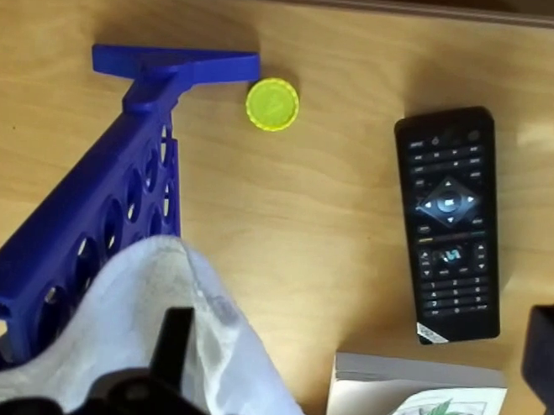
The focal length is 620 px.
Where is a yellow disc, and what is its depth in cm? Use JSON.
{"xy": [272, 102], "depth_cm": 37.6}
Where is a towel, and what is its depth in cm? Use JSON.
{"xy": [156, 278], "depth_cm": 19.9}
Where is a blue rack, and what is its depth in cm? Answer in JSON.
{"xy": [112, 207], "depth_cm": 24.5}
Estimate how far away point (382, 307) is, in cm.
45.1
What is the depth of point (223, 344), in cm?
18.6
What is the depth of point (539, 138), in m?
0.375
